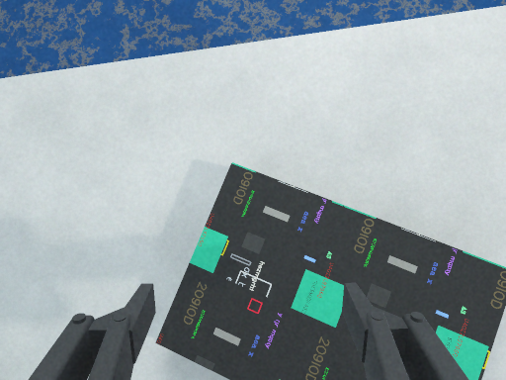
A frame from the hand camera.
1. Test item: indicate whether the book seen at (x=296, y=274) is located left or right of the gripper.
1: left
2: right
2: right
2. Test item: indicate whether the spot at pixel (x=473, y=230) is located left or right of the gripper.
1: right
2: left
1: right
3. Test item: indicate whether the spot at pixel (x=329, y=193) is located left or right of the gripper.
1: right
2: left
1: right
4. Test item: indicate whether the spot at pixel (x=416, y=303) is located left or right of the gripper.
1: right
2: left
1: right
5. How far must the jaws travel forward to reach the level of the book seen at (x=296, y=274)?
1: 23 millimetres
2: 12 millimetres
3: 46 millimetres
3: 46 millimetres
6. camera image wise should i go up or down to be aiming at the spot at pixel (x=329, y=193)
1: up
2: down
1: up
